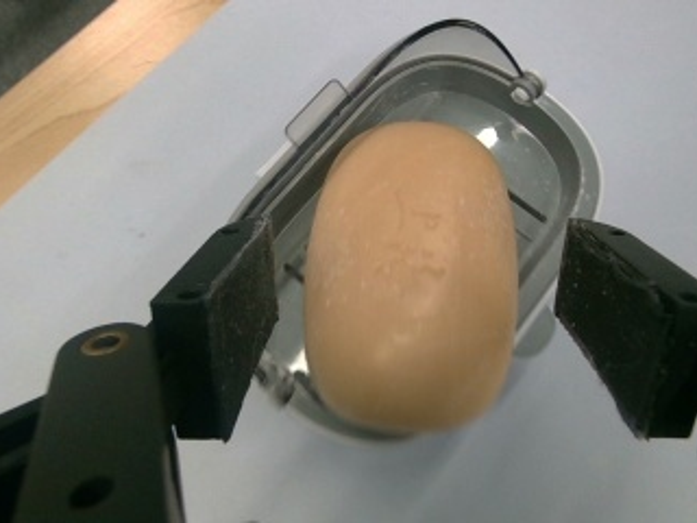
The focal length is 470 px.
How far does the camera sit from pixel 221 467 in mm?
177

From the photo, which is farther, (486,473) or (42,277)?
(42,277)

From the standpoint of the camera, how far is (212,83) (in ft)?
0.71

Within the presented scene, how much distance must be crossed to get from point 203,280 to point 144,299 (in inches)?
5.23

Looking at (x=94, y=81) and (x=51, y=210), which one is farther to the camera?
(x=94, y=81)

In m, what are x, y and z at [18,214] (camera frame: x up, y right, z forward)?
(0.020, -0.138, 0.209)

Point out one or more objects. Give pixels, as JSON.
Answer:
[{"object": "peach oval soap bar", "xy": [412, 280]}, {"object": "clear oval dish", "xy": [580, 164]}]

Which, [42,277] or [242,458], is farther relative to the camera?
[42,277]

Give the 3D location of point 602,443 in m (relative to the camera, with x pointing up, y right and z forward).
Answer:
(-0.066, 0.093, 0.164)

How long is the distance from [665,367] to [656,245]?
13.9cm

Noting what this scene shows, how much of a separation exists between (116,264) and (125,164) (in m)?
0.04

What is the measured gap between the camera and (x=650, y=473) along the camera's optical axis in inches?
6.32

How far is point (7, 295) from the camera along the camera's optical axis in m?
0.20

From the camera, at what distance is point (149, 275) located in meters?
0.20

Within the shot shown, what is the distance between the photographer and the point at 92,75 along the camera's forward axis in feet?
0.81

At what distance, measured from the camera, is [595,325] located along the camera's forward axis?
8.4 cm

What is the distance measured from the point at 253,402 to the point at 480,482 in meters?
0.09

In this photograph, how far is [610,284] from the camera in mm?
79
